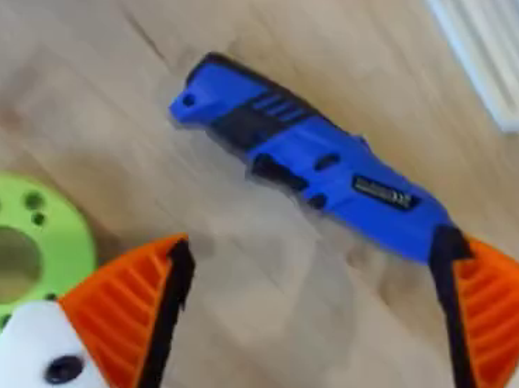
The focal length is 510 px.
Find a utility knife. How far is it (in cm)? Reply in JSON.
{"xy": [311, 158], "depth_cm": 30.0}
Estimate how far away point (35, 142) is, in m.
0.273
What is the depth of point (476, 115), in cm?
40.9
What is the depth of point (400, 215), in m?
0.323
